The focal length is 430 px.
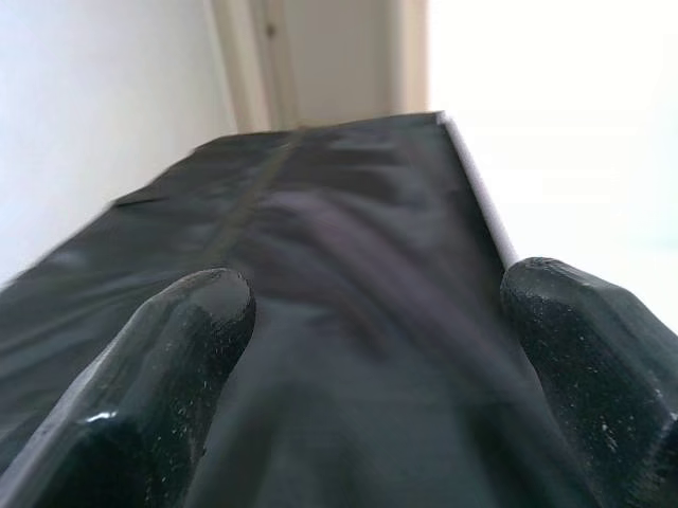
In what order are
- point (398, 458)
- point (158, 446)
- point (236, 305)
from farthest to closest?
point (398, 458) → point (236, 305) → point (158, 446)

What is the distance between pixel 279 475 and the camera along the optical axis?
12.1 cm

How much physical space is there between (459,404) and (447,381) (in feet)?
0.033

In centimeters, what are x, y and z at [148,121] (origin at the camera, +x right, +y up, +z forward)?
(-38.2, 27.2, 83.9)

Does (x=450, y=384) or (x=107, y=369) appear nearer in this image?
(x=107, y=369)

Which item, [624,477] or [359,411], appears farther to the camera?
[359,411]

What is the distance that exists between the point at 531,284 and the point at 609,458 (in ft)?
0.115

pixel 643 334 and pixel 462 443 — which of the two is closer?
pixel 643 334

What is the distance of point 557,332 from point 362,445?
0.240ft

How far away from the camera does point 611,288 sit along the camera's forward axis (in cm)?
7.2

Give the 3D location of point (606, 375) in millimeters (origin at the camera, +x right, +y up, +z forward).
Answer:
(41, -18, 65)

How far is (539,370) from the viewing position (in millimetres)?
86

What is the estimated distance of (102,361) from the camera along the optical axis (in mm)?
63

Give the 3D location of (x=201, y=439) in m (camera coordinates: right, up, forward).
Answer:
(-0.024, -0.031, 0.073)

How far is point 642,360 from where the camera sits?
0.060m

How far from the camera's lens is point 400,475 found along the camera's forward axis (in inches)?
4.66

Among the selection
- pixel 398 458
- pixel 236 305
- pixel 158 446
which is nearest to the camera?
pixel 158 446

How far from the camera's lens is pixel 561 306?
7.8 cm

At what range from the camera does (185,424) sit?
6.6 cm

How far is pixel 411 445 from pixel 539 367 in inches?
2.19

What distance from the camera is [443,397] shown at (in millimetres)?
139
